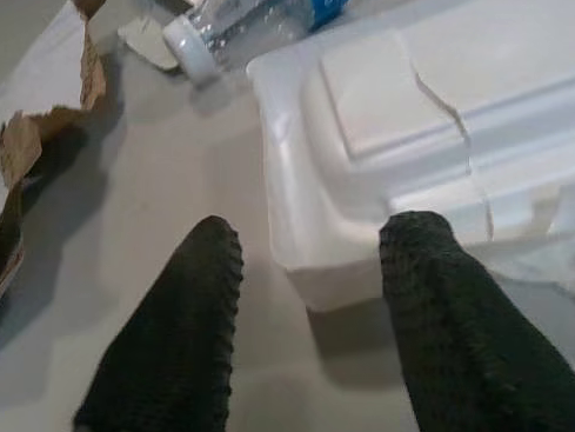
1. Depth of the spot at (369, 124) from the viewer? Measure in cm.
~14.1 cm
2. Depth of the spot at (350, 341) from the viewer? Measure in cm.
~13.3 cm
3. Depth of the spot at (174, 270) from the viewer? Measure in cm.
~8.0 cm
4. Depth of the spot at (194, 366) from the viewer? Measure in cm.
~6.3 cm
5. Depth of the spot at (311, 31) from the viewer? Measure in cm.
~24.4 cm
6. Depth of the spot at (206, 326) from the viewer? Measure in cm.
~6.9 cm
